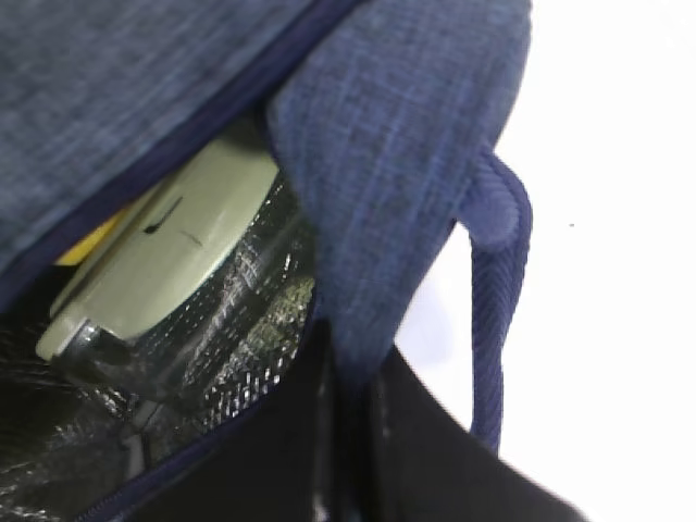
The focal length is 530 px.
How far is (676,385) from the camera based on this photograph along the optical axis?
41.1 cm

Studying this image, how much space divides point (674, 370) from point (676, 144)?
171 mm

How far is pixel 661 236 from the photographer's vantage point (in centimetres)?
40.3

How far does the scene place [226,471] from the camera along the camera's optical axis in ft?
0.214

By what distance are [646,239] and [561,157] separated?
96 millimetres

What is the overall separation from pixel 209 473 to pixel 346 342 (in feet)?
0.141

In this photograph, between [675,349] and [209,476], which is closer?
[209,476]

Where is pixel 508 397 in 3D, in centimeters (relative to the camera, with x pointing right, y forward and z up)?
(10.7, 36.3, -10.6)

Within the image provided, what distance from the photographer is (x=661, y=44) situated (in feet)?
1.297

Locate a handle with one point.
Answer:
[500, 293]

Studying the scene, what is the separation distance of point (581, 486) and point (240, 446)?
1.278ft

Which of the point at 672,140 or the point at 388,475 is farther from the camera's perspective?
the point at 672,140

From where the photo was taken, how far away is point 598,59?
1.238 ft

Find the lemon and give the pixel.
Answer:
(94,243)

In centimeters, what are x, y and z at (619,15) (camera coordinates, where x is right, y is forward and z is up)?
(19.1, 38.2, 16.0)

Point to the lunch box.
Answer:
(162, 256)

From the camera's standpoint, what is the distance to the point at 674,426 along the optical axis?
411 millimetres

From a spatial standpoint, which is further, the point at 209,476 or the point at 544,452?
the point at 544,452

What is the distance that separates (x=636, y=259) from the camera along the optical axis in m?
0.396

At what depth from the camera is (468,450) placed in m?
0.071
